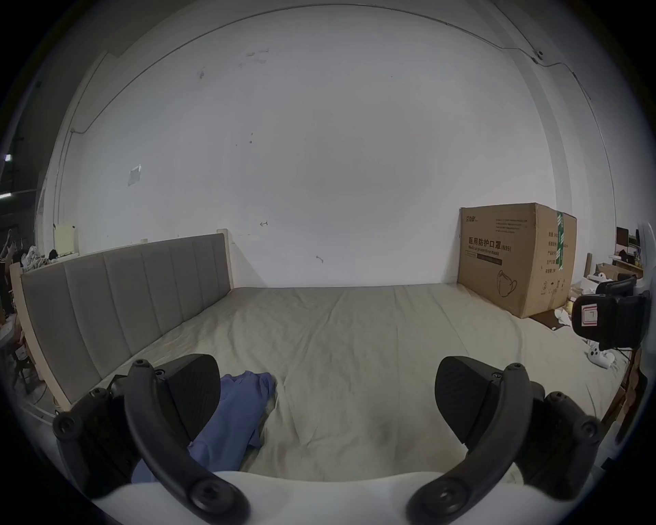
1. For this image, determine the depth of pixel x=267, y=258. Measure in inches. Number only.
45.8
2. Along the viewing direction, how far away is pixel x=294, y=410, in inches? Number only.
12.5
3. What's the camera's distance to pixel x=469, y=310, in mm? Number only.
708
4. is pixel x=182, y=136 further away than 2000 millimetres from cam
No.
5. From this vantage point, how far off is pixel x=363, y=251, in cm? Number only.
114.0
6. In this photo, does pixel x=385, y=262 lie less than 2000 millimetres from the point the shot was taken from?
Yes.
